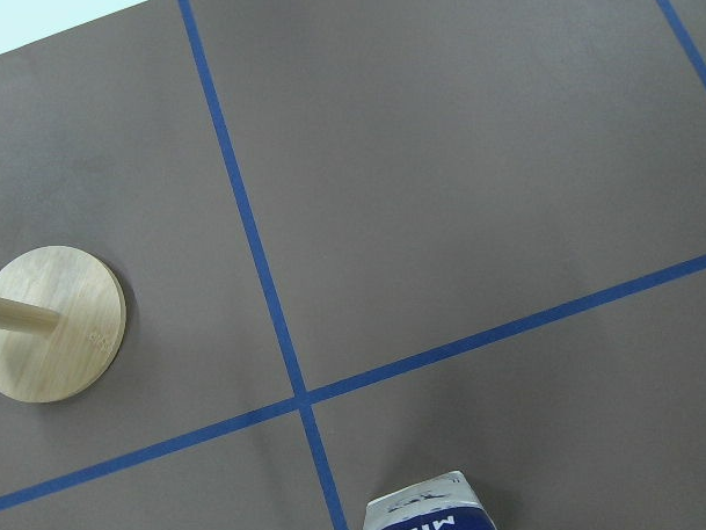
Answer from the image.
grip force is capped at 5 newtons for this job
### I want to know how far the wooden stand at pixel (51, 325) is from the camera. (in cm) Reply in plain English.
Close to 42.8cm.

### How far does the surface at (431, 358) lie from the point of view of this shot in cm? Reply in plain English.
41.7cm or so.

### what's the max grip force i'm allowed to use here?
the grip force is capped at 5 newtons.

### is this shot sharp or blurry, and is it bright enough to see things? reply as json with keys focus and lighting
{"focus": "sharp", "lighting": "bright enough to see things"}

### Camera-to-surface at (581, 136) range in cm? Reply in plain English.
Roughly 44.5cm from the viewpoint.

### Is the surface at (621, 507) nearer to the point the photo was taken from than the surface at (31, 266)? True or false?
true

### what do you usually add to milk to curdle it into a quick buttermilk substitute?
lemon juice or vinegar

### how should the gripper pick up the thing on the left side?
close the fingers around the upright peg and lift it slowly so the round base stays level.

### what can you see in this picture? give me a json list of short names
["round wooden base with a peg", "white and blue package", "grey surface", "blue lines"]

